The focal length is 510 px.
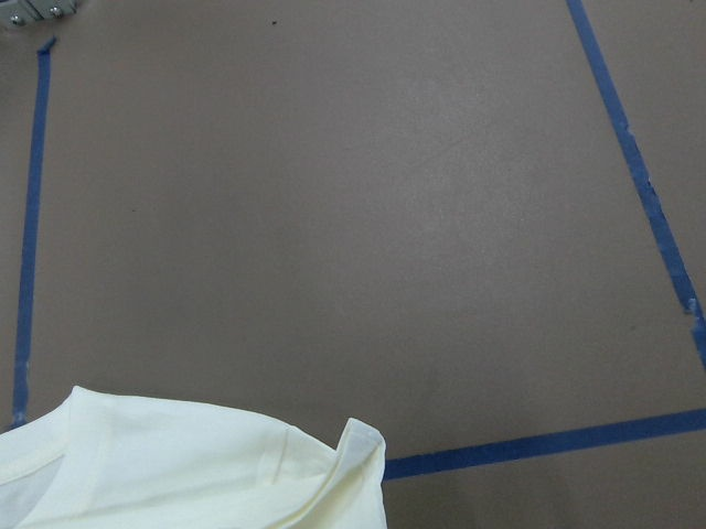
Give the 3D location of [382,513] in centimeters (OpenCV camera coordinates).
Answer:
(1.4, 12.8, 26.0)

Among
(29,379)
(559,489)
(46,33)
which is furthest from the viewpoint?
(46,33)

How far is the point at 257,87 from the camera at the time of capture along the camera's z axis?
37.0 cm

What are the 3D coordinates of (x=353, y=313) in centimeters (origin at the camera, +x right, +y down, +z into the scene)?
(-0.1, 3.0, 30.5)

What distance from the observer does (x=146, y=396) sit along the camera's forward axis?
304 millimetres

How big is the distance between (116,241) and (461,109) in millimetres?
248

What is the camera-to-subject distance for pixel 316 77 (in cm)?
36.7

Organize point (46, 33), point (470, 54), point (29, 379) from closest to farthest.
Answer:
1. point (29, 379)
2. point (470, 54)
3. point (46, 33)

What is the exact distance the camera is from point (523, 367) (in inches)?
11.13

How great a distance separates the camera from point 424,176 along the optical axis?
33.0 cm

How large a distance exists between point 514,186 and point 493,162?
0.021 m

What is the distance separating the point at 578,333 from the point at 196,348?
223 millimetres

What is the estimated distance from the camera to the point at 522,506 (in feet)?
0.853

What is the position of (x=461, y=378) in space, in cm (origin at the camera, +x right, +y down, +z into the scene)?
(6.0, 6.5, 28.5)

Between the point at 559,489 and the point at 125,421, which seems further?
the point at 125,421

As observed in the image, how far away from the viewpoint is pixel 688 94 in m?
0.326

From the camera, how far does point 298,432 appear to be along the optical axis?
0.929 ft

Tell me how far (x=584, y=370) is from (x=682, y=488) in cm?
7.1

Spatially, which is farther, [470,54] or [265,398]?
[470,54]

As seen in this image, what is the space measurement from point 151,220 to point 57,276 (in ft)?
0.232

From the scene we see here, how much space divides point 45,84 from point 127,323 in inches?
8.49

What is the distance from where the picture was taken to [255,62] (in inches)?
14.89

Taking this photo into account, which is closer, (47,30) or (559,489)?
(559,489)
